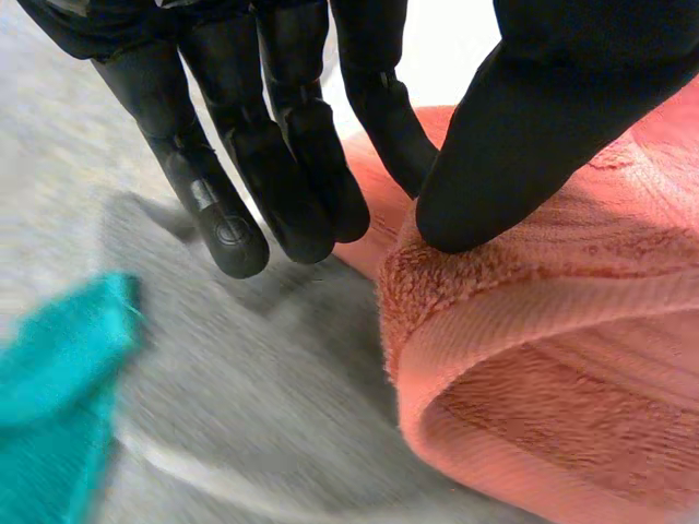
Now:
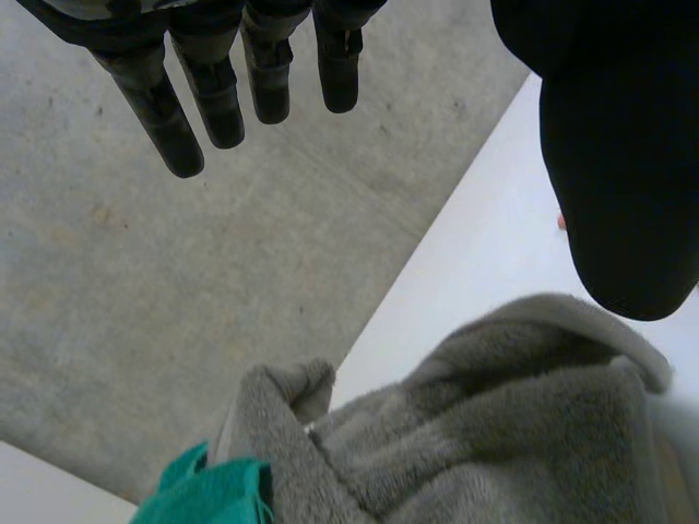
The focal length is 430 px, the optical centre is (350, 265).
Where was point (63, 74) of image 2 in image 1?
out of view
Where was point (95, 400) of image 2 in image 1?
out of view
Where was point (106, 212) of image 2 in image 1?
out of view
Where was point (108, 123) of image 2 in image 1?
out of view
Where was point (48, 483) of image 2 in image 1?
out of view
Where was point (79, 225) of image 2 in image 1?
out of view
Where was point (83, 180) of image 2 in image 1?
out of view
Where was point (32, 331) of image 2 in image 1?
out of view
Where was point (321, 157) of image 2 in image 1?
out of view
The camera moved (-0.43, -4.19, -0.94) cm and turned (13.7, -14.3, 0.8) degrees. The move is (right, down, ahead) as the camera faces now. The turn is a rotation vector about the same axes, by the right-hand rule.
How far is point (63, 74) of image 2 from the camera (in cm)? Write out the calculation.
Match in image 1: out of view, so can't triangulate
Depth by eye ≈ 57.0 cm
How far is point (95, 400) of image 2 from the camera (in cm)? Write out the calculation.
Match in image 1: out of view, so can't triangulate
Depth by eye ≈ 59.6 cm
